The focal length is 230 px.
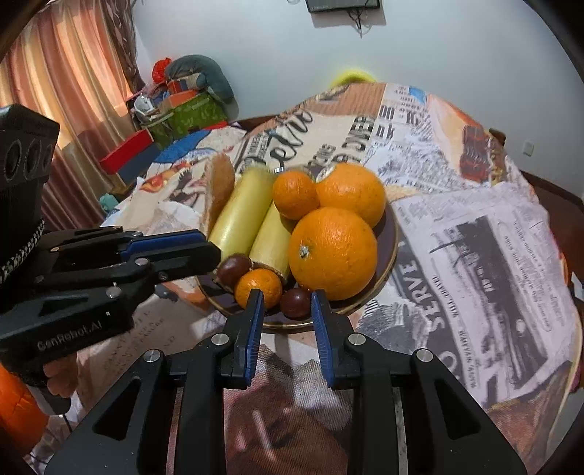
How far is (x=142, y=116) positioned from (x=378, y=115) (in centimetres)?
174.7

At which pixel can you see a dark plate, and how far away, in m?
[391,240], 0.170 m

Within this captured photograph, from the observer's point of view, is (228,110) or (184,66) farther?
(228,110)

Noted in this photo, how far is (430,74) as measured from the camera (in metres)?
0.794

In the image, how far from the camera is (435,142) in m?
0.299

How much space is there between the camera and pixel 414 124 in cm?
34.7

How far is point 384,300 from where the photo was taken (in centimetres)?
15.0

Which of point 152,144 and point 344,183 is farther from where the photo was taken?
point 152,144

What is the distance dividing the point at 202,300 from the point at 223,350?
129mm

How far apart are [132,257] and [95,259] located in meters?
0.043

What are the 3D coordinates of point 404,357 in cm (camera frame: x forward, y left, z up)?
(6.8, -4.4, -4.3)

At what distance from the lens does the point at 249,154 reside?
363mm

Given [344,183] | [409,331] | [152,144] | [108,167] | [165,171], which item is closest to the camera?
[409,331]

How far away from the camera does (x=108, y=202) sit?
124.4cm

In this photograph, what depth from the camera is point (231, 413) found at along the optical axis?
113 mm

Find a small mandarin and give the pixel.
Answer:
(258,289)

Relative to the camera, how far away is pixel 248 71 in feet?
3.981

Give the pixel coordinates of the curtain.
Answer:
(66, 87)

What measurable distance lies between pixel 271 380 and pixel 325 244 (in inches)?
3.76

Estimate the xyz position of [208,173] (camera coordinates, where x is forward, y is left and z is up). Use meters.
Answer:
(0.166, 0.061, 0.054)

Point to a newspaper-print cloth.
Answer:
(475, 237)
